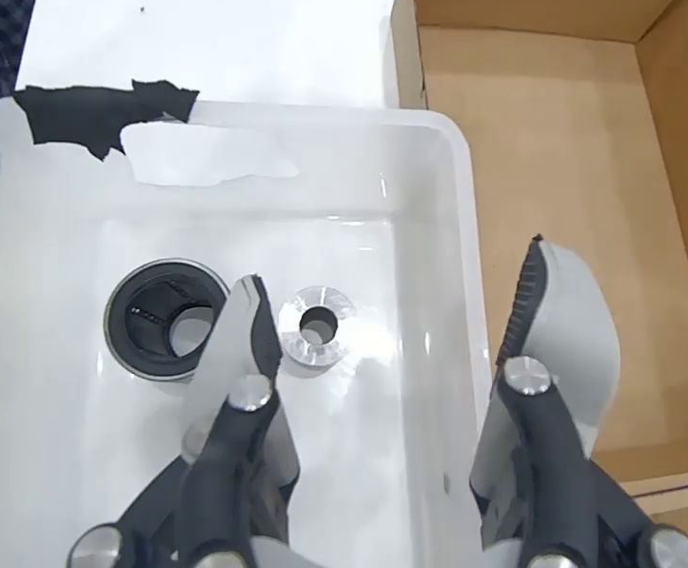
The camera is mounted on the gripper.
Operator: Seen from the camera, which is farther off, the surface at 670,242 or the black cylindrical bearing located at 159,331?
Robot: I think the surface at 670,242.
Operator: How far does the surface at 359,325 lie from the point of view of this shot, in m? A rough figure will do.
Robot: The surface at 359,325 sits about 0.27 meters away.
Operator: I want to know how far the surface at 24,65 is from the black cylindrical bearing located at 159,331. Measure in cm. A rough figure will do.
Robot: Looks like 20 centimeters.
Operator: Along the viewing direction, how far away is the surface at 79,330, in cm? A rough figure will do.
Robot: I'd estimate 26 centimeters.
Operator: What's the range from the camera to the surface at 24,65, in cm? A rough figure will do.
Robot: It's about 30 centimeters away.
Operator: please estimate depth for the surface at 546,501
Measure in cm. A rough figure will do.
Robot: Depth: 6 centimeters.
